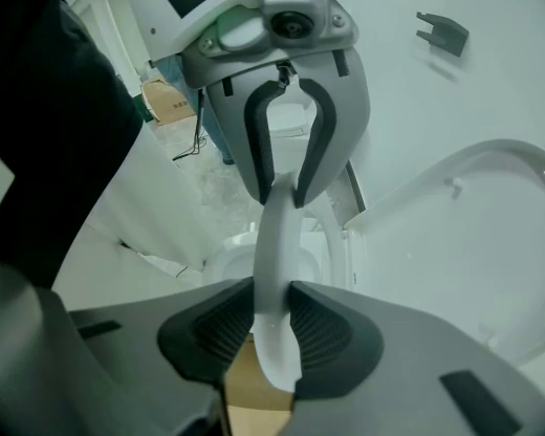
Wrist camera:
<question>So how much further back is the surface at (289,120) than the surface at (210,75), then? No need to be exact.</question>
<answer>roughly 78 cm</answer>
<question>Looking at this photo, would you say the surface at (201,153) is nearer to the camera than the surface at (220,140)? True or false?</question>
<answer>false</answer>
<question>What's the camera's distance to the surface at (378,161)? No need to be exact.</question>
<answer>roughly 76 cm</answer>
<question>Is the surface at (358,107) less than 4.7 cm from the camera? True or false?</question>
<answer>false</answer>
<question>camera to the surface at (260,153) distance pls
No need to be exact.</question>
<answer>roughly 11 cm</answer>
